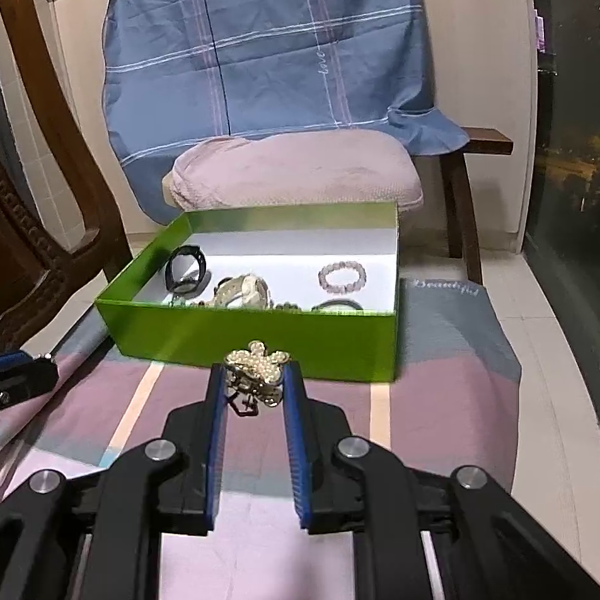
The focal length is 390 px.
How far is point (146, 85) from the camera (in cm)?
100.1
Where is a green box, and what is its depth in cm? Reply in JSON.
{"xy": [331, 344], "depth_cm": 28.5}
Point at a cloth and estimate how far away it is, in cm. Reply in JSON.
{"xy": [254, 23], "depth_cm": 90.1}
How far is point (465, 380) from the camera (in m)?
0.269
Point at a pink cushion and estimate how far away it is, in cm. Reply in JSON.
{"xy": [331, 164], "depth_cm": 53.6}
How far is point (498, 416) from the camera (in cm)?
24.9
